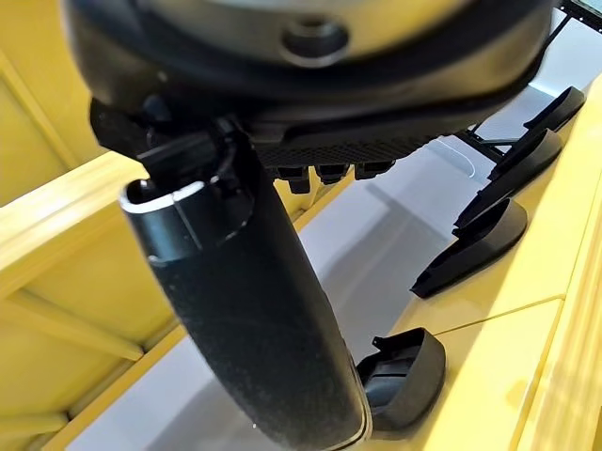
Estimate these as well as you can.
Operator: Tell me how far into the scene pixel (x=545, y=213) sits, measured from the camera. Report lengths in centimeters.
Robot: 38.8
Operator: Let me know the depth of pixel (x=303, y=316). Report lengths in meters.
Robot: 0.061
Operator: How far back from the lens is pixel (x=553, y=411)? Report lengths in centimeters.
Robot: 18.4
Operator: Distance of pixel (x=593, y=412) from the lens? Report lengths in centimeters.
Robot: 18.6
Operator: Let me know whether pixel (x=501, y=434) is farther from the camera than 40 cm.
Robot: no
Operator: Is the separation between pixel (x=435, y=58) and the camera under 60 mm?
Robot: yes
